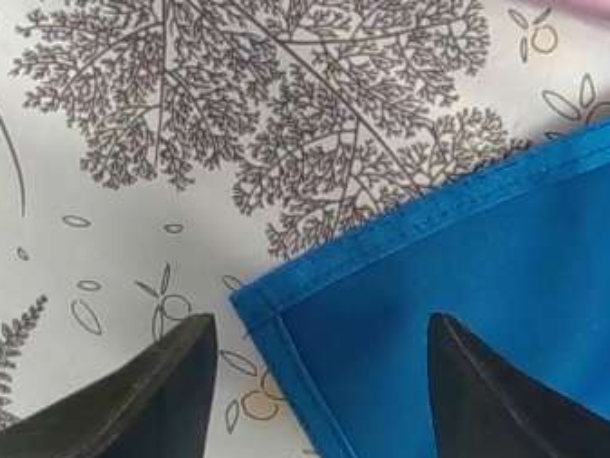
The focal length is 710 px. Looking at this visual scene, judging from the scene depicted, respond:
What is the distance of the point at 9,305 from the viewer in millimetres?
165

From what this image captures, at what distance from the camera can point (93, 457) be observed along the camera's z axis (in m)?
0.075

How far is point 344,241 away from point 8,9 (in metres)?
0.084

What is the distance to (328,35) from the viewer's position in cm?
14.6

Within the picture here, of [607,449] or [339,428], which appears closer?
[607,449]

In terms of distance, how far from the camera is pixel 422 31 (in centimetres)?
14.6

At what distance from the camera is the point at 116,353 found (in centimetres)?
16.9

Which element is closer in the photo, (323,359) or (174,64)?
(174,64)

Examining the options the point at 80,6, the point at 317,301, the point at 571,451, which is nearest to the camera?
the point at 571,451

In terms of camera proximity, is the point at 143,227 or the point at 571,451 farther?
the point at 143,227

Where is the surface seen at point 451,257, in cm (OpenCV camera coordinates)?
(3.4, 0.7, 16.2)

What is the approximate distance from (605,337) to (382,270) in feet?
0.192

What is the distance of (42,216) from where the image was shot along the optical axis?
15.8 cm

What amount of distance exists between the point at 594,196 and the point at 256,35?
0.083 meters

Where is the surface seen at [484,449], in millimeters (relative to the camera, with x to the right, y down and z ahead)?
(24, 29, 93)

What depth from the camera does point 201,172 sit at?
155mm

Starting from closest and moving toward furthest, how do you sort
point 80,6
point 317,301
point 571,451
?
point 571,451, point 80,6, point 317,301

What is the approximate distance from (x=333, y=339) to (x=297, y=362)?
1.1cm

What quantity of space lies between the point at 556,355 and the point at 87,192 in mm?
117

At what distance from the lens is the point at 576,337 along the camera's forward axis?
6.70 inches

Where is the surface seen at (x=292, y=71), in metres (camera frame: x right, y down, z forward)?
(-0.003, -0.033, 0.148)

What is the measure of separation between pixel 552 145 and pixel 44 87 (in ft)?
0.355

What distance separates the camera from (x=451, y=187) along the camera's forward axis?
0.513 ft
